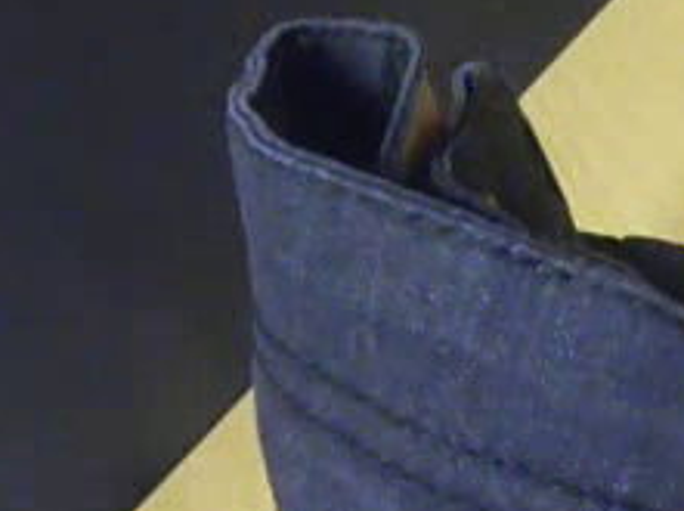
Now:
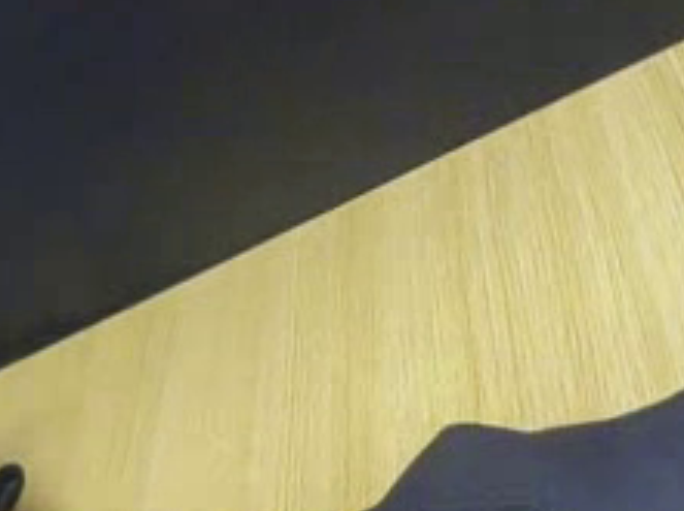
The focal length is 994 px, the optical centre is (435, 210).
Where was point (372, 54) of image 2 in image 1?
[236, 218]
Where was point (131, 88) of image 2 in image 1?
[36, 329]
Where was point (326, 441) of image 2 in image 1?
out of view
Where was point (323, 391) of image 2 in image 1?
out of view
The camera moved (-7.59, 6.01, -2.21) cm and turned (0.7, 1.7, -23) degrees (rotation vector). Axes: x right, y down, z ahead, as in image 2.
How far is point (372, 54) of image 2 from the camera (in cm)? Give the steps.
In image 1: (236, 218)
Lens distortion: too large to triangulate
Estimated depth ≈ 51.0 cm
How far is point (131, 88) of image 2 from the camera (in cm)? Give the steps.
In image 1: (36, 329)
Lens distortion: too large to triangulate
Estimated depth ≈ 51.1 cm
